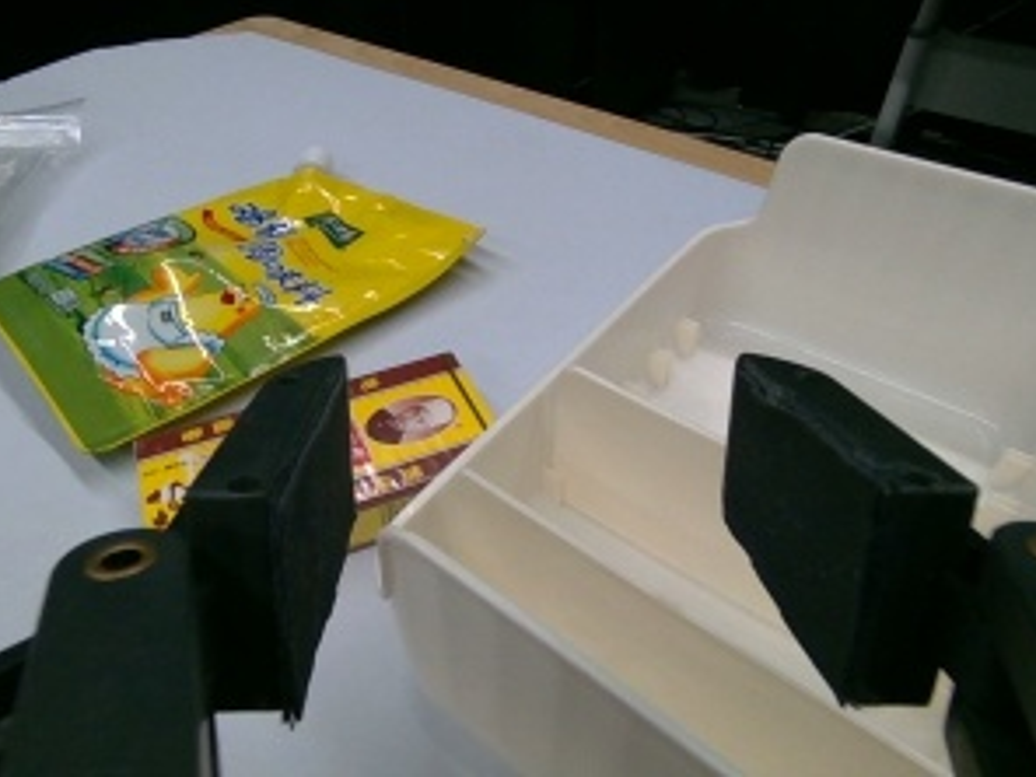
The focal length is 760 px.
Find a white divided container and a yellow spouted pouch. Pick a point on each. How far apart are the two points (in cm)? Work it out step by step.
White divided container: at (995, 236), depth ≈ 26.0 cm
Yellow spouted pouch: at (208, 288), depth ≈ 33.8 cm
Difference across the image ≈ 29.8 cm
Depth difference = 33.8 − 26.0 = 7.8 cm
Total distance = √(difference across the image² + depth difference²) = √(29.8² + 7.8²) = 30.8 cm
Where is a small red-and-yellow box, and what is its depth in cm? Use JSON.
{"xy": [411, 418], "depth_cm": 27.1}
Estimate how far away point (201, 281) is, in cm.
34.0
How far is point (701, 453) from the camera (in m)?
0.212
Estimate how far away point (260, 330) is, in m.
0.324
